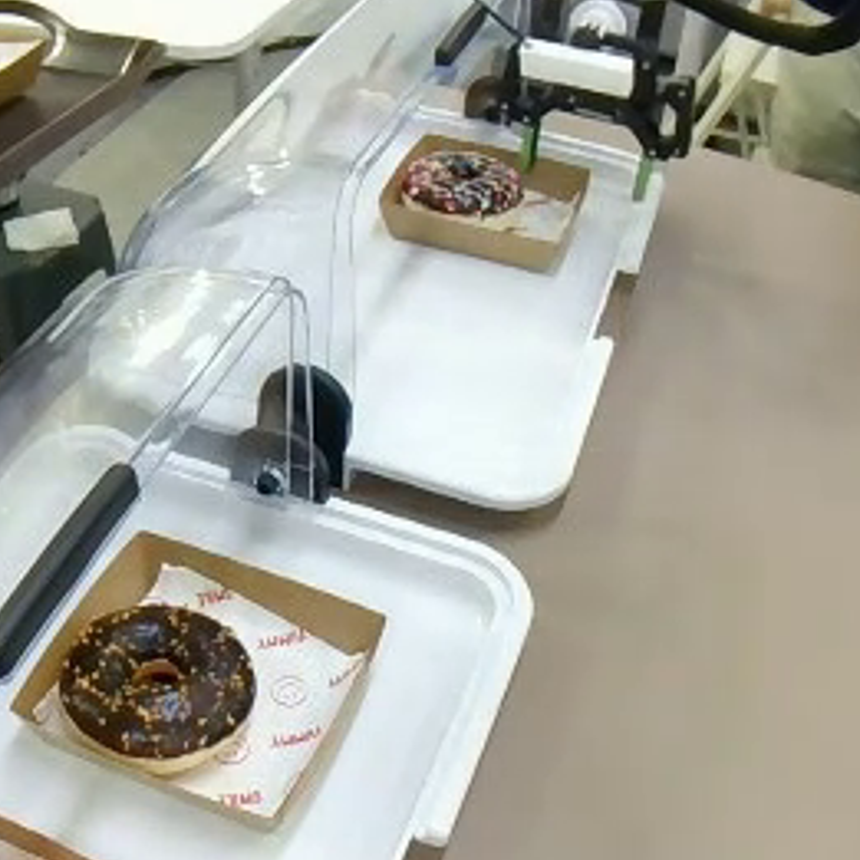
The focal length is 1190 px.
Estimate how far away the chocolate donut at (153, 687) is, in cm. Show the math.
Actual size: about 9.1 cm
Edge pixels: (76, 644), (241, 726)
Size in the image = sqrt((241 - 76)^2 + (726 - 644)^2) = 184 px
Distance = focal length * actual size / size in the image = 1190 * 9.1 / 184 = 58.9 cm
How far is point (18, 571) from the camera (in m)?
0.418
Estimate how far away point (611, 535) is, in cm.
67.8
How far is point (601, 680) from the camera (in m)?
0.609
